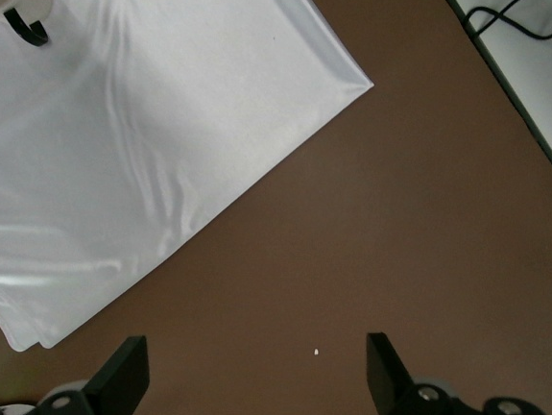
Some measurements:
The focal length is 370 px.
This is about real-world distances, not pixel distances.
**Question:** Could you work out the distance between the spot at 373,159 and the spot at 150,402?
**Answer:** 57.0cm.

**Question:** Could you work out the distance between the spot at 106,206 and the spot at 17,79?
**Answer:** 21.9cm.

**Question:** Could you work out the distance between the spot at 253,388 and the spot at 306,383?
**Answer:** 9.5cm.

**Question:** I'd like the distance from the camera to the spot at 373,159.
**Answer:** 60.8cm.

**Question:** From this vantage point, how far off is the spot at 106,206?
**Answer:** 58.4cm.

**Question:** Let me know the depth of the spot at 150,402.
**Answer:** 65.4cm.

